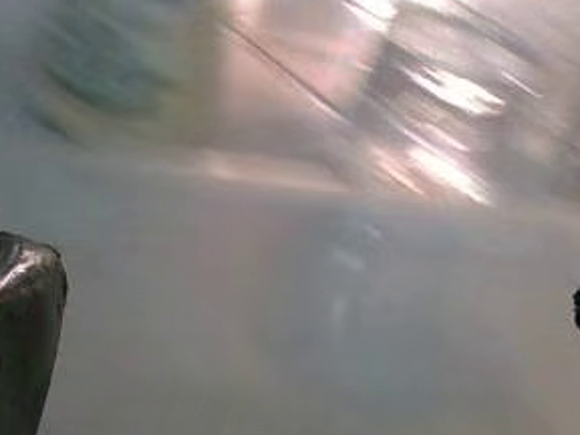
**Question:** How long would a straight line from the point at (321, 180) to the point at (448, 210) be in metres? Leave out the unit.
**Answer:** 0.045

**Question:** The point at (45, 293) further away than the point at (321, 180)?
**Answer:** No.

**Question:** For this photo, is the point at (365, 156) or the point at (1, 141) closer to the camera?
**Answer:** point at (1, 141)

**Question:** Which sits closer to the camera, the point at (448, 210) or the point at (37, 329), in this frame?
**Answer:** point at (37, 329)

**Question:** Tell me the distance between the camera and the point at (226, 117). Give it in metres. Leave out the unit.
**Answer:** 0.296

